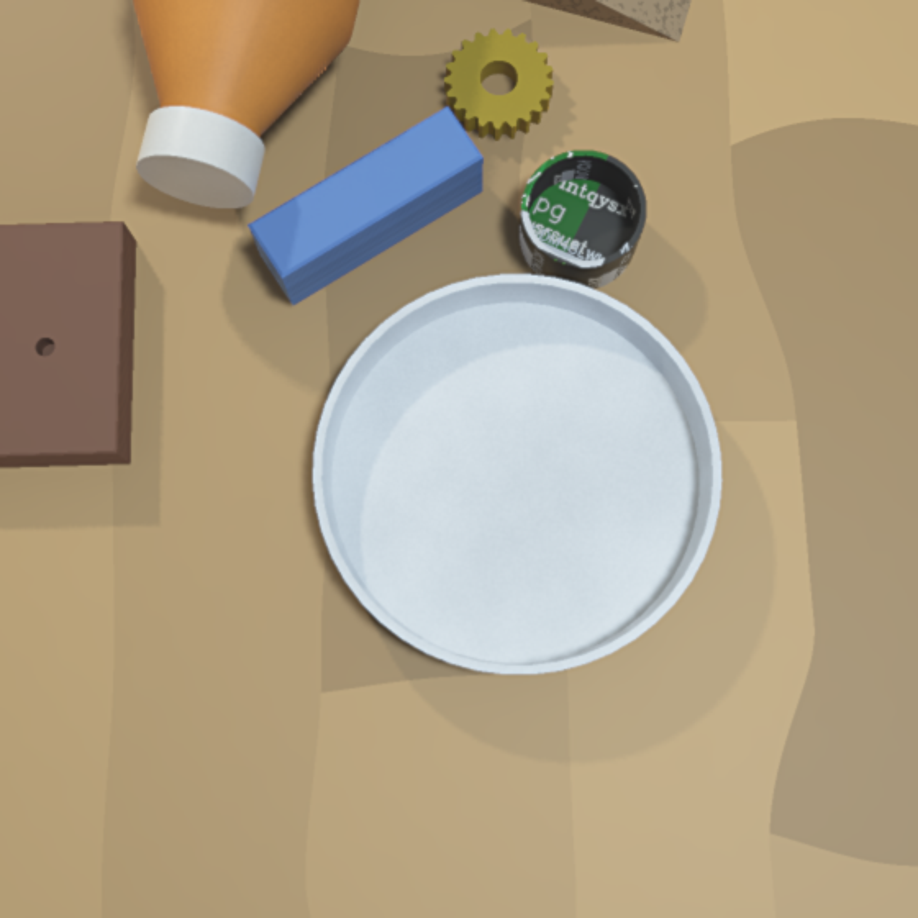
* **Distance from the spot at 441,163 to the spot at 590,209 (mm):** 45
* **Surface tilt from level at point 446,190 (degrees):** 90
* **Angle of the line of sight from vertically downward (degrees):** 12
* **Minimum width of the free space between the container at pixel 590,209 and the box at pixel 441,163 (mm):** 13
